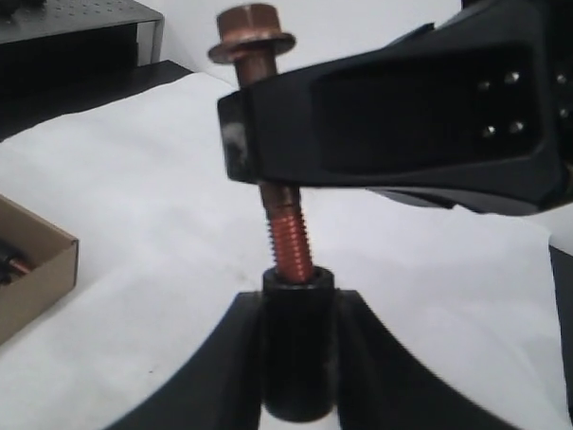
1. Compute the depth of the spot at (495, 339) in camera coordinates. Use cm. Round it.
45 cm
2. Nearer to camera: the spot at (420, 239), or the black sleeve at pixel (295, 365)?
the black sleeve at pixel (295, 365)
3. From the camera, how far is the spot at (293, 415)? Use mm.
107 mm
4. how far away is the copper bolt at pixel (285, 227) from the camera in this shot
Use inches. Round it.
4 in
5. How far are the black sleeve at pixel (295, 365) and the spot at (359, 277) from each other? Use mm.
371 mm
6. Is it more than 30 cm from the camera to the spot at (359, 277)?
yes
